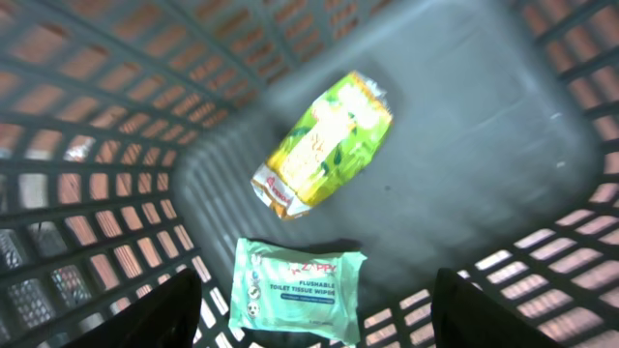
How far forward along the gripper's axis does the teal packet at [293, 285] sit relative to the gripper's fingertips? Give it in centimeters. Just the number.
14.0
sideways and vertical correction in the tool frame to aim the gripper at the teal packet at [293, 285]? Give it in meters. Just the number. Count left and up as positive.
[0.015, -0.142]
